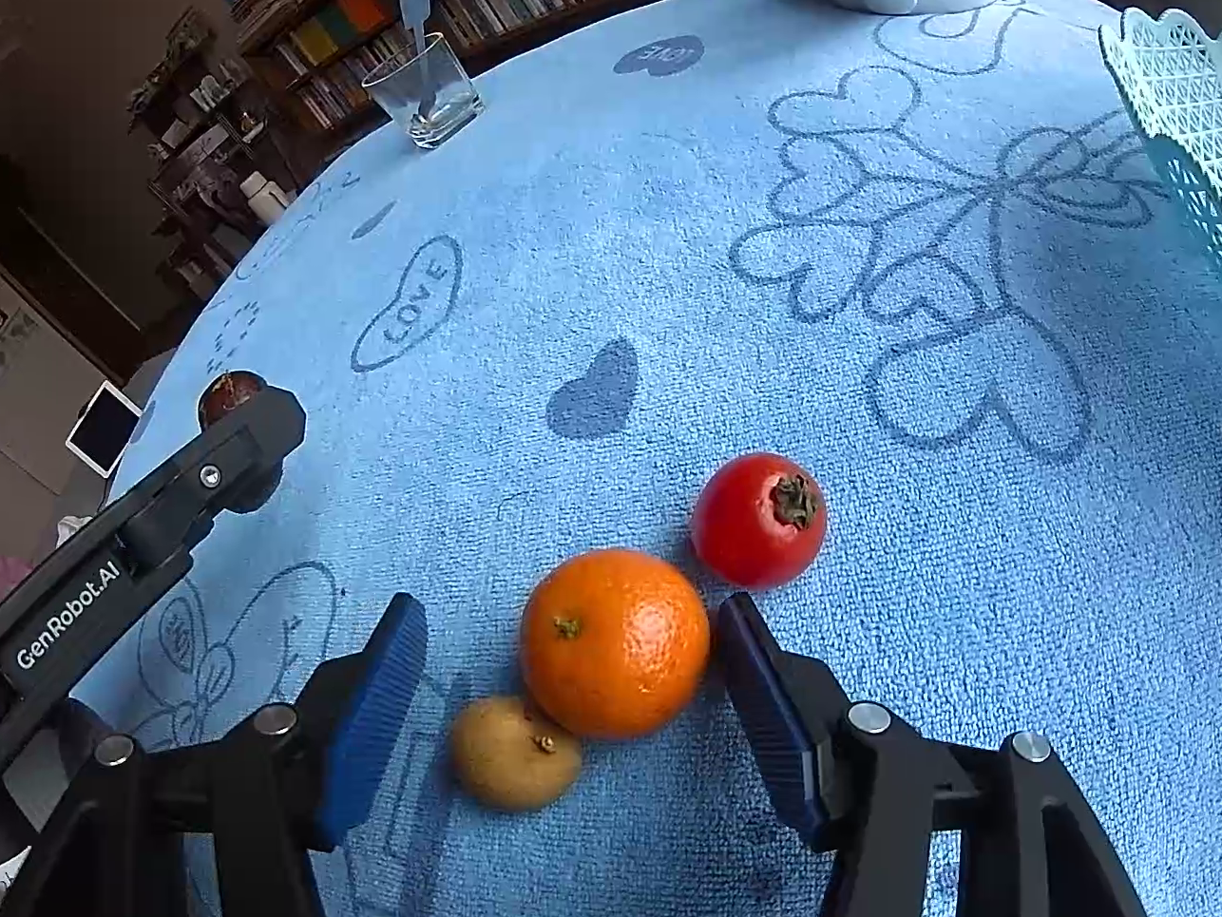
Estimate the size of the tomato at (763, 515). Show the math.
Real size ≈ 2.7 cm
Endpoints: (723, 577), (798, 464)
Size in pixels = sqrt((798 - 723)^2 + (577 - 464)^2) = 136 px
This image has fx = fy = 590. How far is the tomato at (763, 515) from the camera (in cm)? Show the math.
Depth = focal length * real size / size in pixels = 590 * 2.7 / 136 = 11.7 cm
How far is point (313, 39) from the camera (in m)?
1.674
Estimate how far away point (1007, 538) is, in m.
0.099
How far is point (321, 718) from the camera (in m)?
0.079
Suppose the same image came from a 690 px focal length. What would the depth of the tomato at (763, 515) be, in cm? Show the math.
Depth = focal length * real size / size in pixels = 690 * 2.7 / 136 = 13.7 cm
